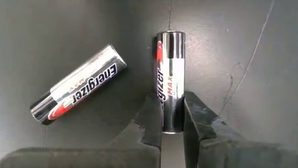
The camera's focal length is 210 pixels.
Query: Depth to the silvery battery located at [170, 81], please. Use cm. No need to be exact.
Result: Looking through the camera, the silvery battery located at [170, 81] is about 10 cm away.
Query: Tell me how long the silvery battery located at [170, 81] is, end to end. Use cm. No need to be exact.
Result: End to end, the silvery battery located at [170, 81] spans about 5 cm.
